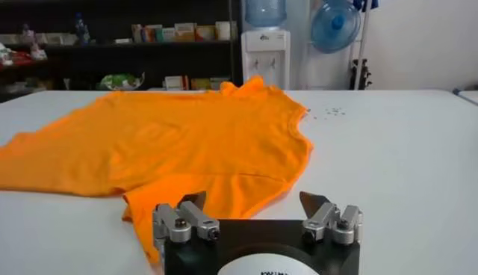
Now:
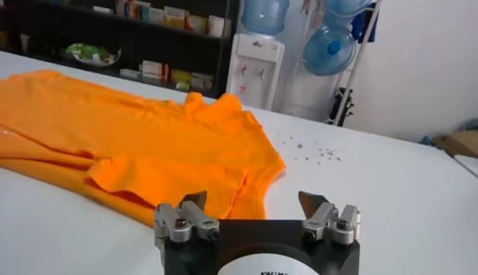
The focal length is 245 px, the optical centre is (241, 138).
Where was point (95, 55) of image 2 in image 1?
[124, 82]
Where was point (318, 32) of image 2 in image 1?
[320, 11]
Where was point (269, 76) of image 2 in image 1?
[281, 64]
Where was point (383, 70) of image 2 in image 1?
[395, 33]
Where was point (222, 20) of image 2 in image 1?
[227, 23]
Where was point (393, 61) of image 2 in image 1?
[403, 21]
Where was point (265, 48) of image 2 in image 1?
[272, 39]
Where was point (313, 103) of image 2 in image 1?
[329, 82]
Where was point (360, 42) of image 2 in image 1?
[363, 10]
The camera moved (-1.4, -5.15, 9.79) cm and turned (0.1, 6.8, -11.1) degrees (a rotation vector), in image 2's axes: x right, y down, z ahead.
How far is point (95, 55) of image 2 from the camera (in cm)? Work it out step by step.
Match in image 1: (124, 82)
Lens distortion: small
Corrected for the turn = (124, 82) rotated by (-0.1, -6.8, 11.1) degrees = (100, 53)
Disparity in x = 100 - 95 = 5 px, too small to triangulate
Depth by eye ≈ 164.1 cm
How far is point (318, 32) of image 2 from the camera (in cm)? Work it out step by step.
Match in image 1: (320, 11)
Lens distortion: small
Corrected for the turn = (320, 11) rotated by (-0.1, -6.8, 11.1) degrees = (311, 30)
Disparity in x = 311 - 318 = -7 px, too small to triangulate
Depth by eye ≈ 139.8 cm
